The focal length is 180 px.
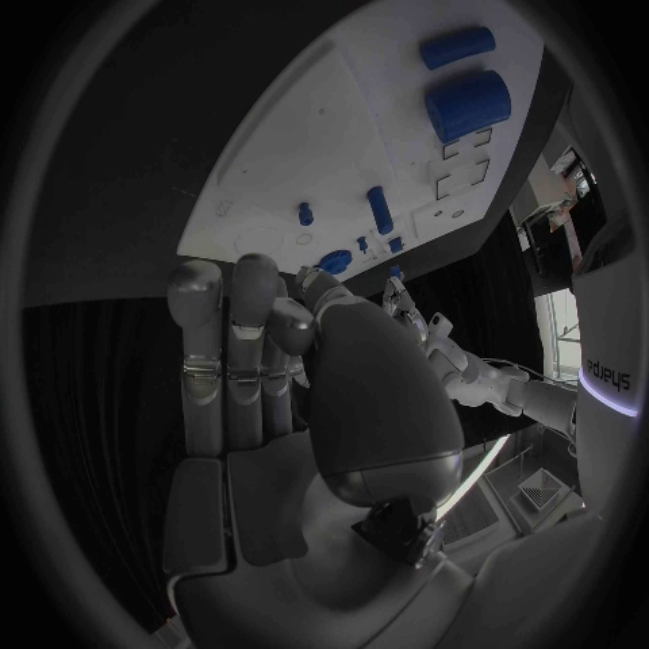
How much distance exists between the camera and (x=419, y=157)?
0.137 metres

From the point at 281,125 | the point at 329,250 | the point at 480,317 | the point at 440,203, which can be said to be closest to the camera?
the point at 281,125

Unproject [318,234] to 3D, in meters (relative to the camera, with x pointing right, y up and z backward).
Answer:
(-0.003, 0.098, -0.237)

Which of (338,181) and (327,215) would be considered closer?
(338,181)

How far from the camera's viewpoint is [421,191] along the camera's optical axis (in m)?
0.188

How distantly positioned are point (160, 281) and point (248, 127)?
230 mm

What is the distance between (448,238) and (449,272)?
1313 mm

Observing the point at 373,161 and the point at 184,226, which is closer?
the point at 373,161

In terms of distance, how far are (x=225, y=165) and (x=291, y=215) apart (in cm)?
7.5

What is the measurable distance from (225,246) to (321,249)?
14.6cm

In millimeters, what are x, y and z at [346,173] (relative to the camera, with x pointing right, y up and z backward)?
(22, 101, -132)

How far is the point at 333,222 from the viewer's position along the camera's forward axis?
7.69 inches

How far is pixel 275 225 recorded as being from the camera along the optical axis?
0.627ft

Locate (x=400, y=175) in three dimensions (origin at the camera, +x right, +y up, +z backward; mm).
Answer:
(85, 127, -158)

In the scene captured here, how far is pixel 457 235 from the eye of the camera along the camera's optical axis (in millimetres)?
354

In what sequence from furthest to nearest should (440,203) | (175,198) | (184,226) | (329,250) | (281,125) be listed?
(329,250), (440,203), (184,226), (175,198), (281,125)

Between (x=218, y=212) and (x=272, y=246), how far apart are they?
0.303ft

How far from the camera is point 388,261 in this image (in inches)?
16.93

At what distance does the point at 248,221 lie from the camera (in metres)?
0.170

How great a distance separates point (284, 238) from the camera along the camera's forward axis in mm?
222

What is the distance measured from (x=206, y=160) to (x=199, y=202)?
3.5 centimetres

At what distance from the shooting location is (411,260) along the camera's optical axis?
1.527ft

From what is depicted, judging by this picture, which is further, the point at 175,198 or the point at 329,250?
the point at 329,250
